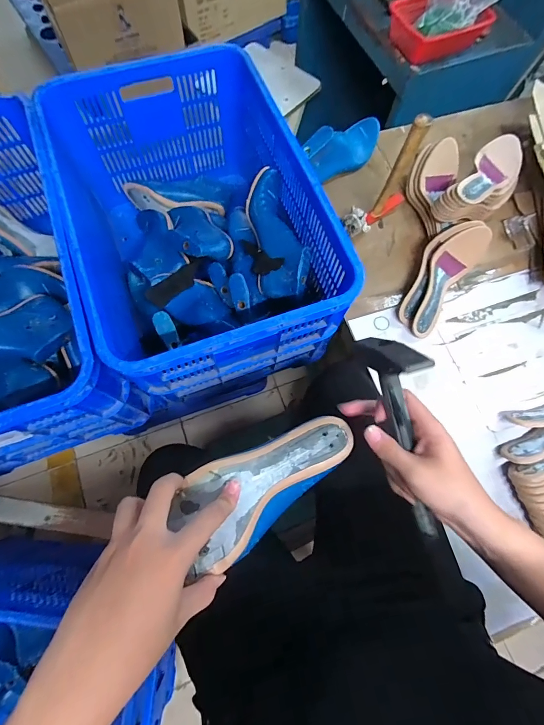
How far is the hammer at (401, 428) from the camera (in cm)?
36.0
